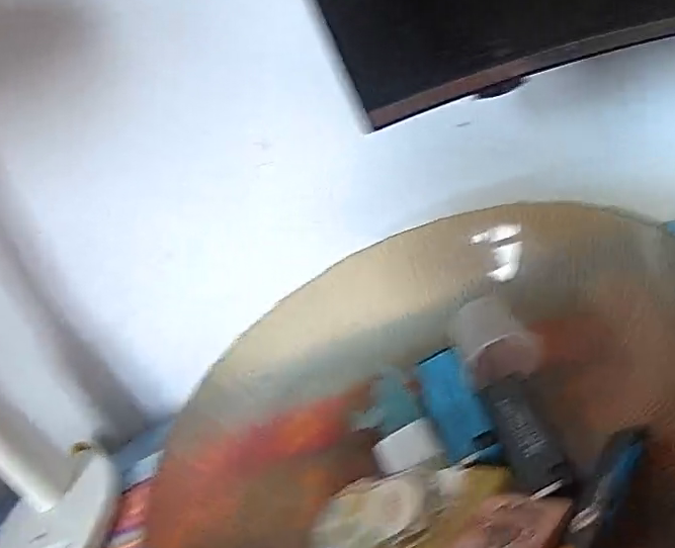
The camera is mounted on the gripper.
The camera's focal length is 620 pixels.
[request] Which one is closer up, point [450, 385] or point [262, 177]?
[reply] Point [450, 385], it seems.
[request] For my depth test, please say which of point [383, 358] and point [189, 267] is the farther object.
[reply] Point [189, 267], by depth.
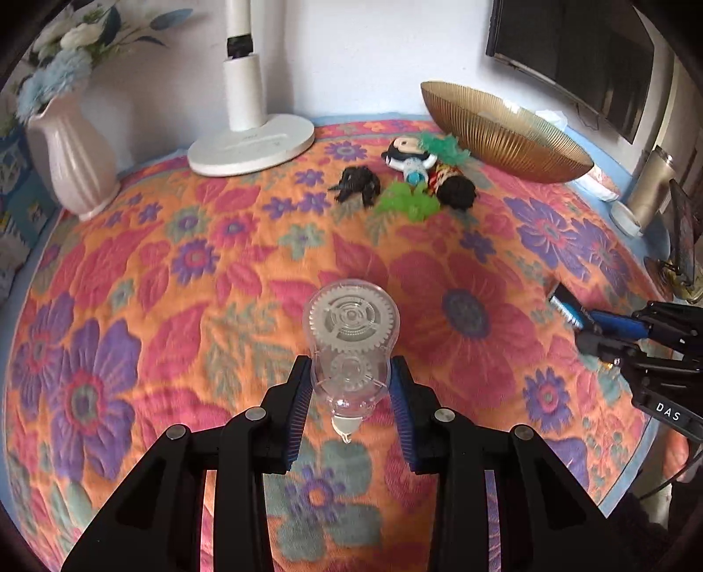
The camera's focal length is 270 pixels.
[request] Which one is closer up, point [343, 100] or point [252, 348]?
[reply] Point [252, 348], it seems.
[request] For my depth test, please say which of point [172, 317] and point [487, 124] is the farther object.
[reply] Point [487, 124], by depth.
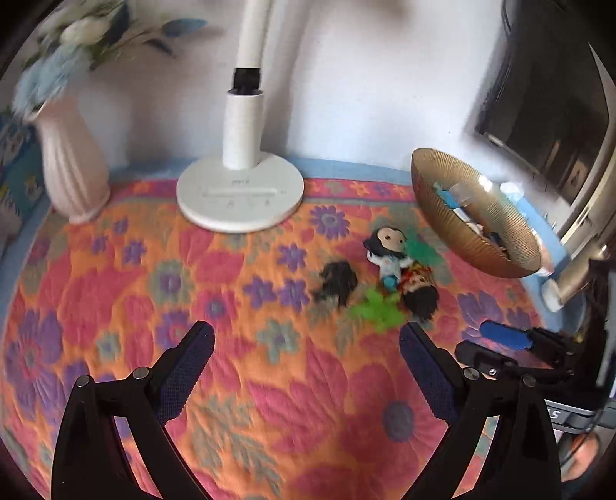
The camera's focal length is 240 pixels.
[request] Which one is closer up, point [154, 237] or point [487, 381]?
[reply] Point [487, 381], it seems.
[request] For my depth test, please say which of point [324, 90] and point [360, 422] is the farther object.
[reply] Point [324, 90], by depth.
